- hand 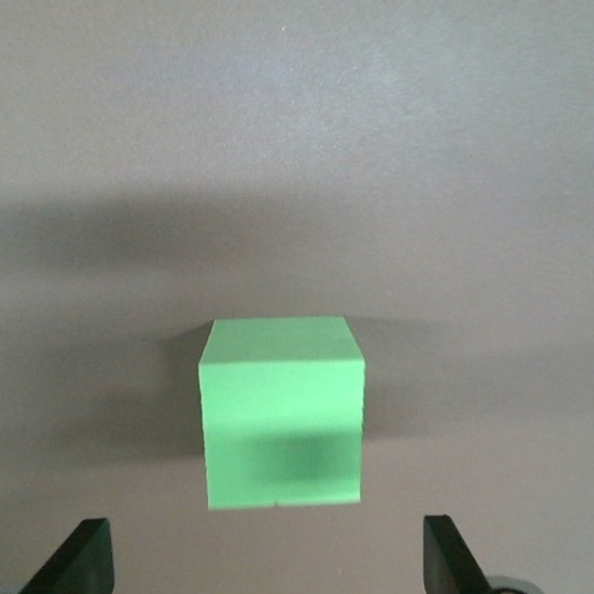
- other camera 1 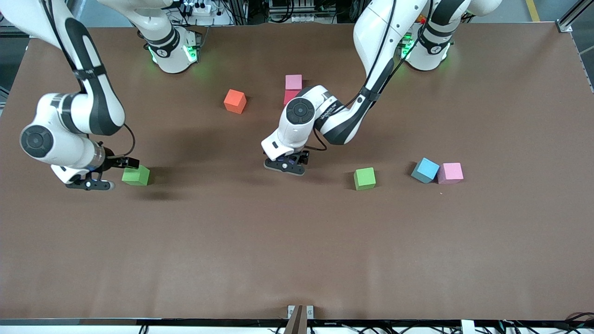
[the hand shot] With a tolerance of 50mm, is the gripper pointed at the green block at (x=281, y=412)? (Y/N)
Y

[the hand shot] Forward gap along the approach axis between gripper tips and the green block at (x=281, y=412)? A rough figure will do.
24mm

